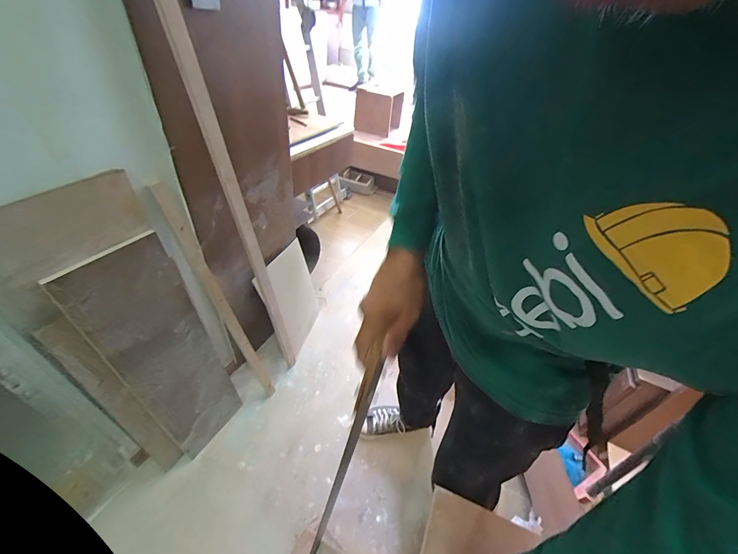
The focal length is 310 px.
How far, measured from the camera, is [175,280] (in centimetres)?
81.9

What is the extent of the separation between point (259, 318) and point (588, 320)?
1283 mm

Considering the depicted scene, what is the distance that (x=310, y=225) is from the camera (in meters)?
2.11

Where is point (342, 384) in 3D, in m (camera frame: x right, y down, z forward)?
(-0.107, 0.439, 1.270)

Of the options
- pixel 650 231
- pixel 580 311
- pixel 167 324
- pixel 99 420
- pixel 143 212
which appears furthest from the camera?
pixel 99 420

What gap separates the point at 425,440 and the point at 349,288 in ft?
2.86

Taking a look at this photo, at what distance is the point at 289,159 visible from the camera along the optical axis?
1.14m

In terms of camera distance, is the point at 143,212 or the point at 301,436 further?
the point at 301,436

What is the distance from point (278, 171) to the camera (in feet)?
3.57

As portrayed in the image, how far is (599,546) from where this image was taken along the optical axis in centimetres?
20.4

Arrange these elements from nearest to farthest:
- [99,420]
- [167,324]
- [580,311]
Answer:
[580,311]
[167,324]
[99,420]

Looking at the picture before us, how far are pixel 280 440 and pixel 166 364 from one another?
1.597 feet

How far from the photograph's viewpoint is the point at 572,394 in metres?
0.42

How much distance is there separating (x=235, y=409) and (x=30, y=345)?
2.193ft

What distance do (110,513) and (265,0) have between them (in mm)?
1530

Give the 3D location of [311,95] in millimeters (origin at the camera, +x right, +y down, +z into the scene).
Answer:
(-390, -1221, 2086)

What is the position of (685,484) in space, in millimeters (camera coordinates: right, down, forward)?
(167, 109, 163)

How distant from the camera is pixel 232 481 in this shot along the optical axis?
3.292ft

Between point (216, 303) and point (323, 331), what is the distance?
61.2 centimetres

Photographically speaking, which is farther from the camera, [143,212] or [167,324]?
[167,324]

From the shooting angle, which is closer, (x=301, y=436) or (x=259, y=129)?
(x=259, y=129)

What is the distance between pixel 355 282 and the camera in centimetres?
178.5

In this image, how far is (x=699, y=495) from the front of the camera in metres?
0.16
